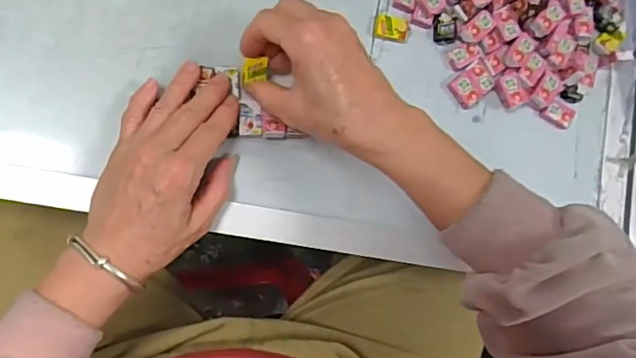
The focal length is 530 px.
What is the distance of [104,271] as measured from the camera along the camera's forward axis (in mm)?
326

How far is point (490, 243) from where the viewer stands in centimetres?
31.1

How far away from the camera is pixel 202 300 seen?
98.0cm

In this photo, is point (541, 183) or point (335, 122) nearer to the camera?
point (335, 122)

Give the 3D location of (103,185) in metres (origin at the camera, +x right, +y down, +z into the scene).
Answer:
(-0.148, 0.004, 0.355)

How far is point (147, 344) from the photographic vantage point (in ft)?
1.371

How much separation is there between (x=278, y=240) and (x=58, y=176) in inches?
6.57

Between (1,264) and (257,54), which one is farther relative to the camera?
(1,264)

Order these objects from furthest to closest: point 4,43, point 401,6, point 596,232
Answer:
point 401,6
point 4,43
point 596,232

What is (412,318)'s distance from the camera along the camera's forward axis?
0.533 m

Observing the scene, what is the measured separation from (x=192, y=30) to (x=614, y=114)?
1.182 feet

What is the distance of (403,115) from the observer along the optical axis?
337mm

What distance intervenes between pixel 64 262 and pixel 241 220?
4.91 inches

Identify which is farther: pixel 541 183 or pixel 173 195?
pixel 541 183

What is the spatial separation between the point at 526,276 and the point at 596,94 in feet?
0.799

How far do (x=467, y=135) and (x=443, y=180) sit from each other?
0.133 meters

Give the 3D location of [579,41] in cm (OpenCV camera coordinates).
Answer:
(21.5, -11.4, 46.2)

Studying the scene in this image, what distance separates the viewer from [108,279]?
32.7 centimetres

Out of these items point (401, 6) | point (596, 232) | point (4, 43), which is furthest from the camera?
point (401, 6)

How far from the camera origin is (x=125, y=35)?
15.12 inches

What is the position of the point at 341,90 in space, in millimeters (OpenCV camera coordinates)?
(14, -54, 326)

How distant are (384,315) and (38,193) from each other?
342mm

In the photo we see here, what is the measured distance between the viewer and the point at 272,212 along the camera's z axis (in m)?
0.399
